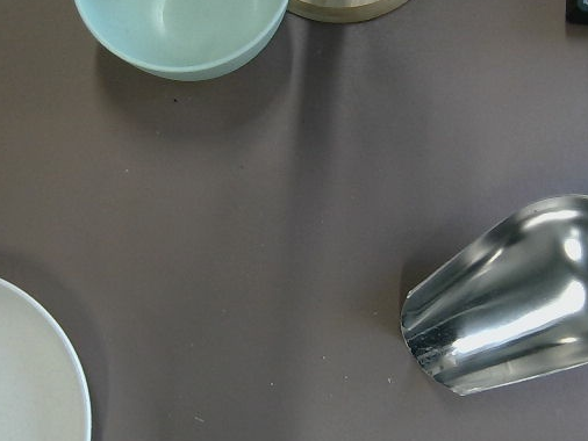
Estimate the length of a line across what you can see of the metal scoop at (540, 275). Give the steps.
Real span ≈ 9.9 cm
Edge pixels: (523, 209), (565, 370)
Span in the image = sqrt((565 - 523)^2 + (370 - 209)^2) = 166 px
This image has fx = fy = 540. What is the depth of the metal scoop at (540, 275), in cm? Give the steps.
Depth = focal length * real span / span in the image = 540 * 9.9 / 166 = 32.2 cm
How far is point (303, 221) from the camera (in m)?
0.358
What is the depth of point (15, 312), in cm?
34.5
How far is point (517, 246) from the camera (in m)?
0.324
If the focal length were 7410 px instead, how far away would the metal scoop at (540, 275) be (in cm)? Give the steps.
Depth = focal length * real span / span in the image = 7410 * 9.9 / 166 = 441.9 cm
